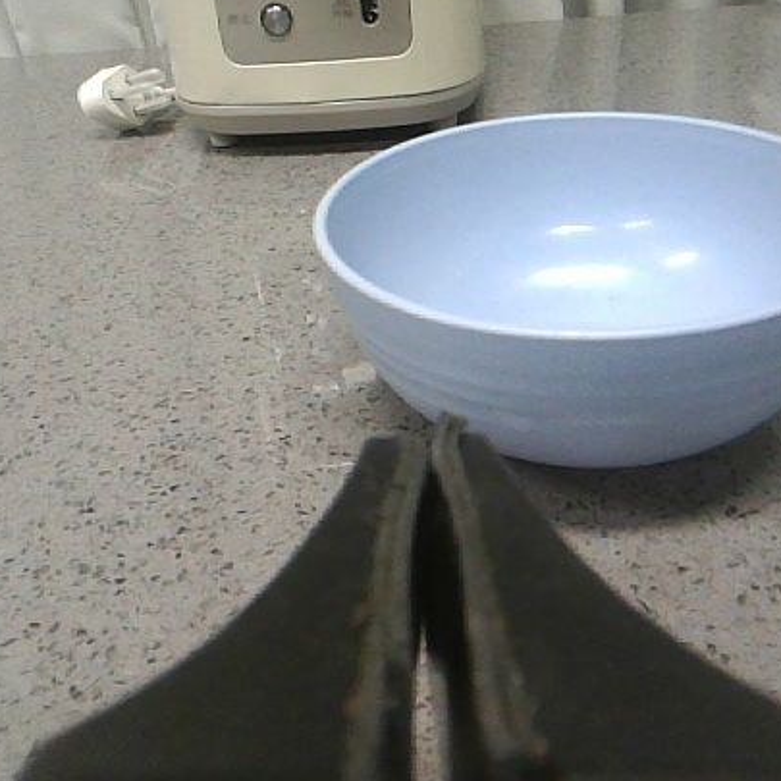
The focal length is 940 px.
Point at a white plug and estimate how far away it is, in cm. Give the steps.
Location: (124, 99)
Edge pixels: (126, 66), (126, 128)
Span in pixels = 128 - 66 = 62 px
Actual span ~ 3.2 cm
Depth = focal length * actual span / span in pixels = 940 * 3.2 / 62 = 48.5 cm
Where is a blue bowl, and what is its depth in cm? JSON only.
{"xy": [612, 288], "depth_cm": 28.3}
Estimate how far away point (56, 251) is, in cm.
36.5
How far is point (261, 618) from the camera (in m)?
0.076
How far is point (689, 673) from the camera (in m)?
0.069
